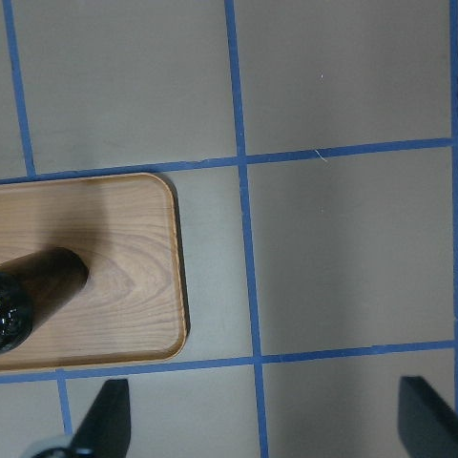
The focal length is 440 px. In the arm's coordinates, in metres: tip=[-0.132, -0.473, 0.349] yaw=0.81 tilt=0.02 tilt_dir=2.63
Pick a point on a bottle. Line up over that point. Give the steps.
Bottle: at (14, 301)
Spot straight below the gripper: (241, 252)
Gap right in the image ≈ -0.189 m
Gap up in the image ≈ -0.014 m
Image right, in the arm's axes = (cos(yaw), sin(yaw)) = (cos(0.81), sin(0.81)) = (0.689, 0.724)
Image up, in the arm's axes = (-sin(yaw), cos(yaw)) = (-0.724, 0.689)
Move = gap right × image right + gap up × image up = -0.189 × (0.689, 0.724) + (-0.014) × (-0.724, 0.689) = (-0.120, -0.146) m
Target = tip + move = (-0.132, -0.473) + (-0.120, -0.146) = (-0.252, -0.619) m
Length of the move = √((-0.120)² + (-0.146)²) = 0.189 m
Lined up already (within 0.02 m)? 0.189 ≥ 0.02, so no
